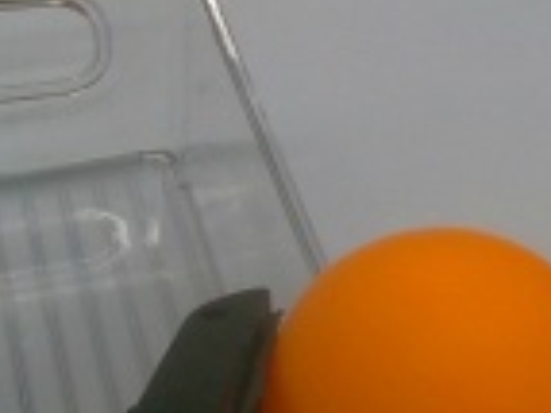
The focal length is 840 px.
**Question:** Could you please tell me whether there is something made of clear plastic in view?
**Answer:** Yes, there is.

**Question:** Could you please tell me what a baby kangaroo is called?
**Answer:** A joey.

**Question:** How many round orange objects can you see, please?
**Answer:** Just one.

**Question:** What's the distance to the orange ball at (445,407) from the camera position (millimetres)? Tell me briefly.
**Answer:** The depth at the orange ball at (445,407) is 67 mm.

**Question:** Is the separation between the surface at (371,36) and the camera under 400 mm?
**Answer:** Yes

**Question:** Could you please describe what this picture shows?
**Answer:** A smooth, round orange object sits beside a dark gripper finger, with a clear, ridged plastic container on a plain grey surface.

